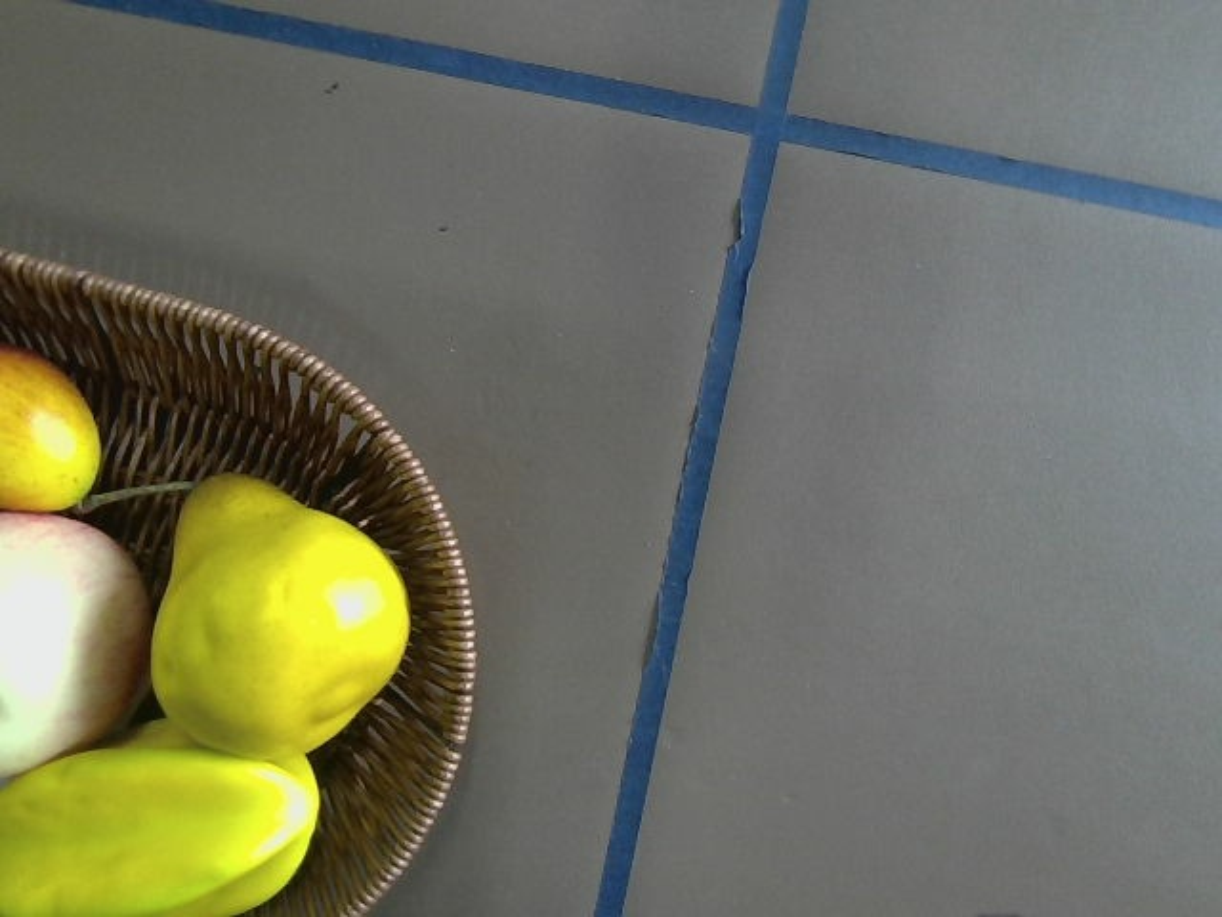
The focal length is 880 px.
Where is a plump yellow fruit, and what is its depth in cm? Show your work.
Pixel: (281, 619)
Endpoints: (254, 756), (308, 509)
Span in the image = √((308 − 254)² + (756 − 509)²) = 253 px
Actual span ≈ 7.5 cm
Depth = focal length × actual span ÷ span in the image = 880 × 7.5 ÷ 253 = 26.1 cm
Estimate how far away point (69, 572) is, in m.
0.273
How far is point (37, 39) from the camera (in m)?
0.322
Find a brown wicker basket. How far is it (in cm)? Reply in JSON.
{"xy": [197, 392], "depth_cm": 30.4}
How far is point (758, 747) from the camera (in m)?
0.331
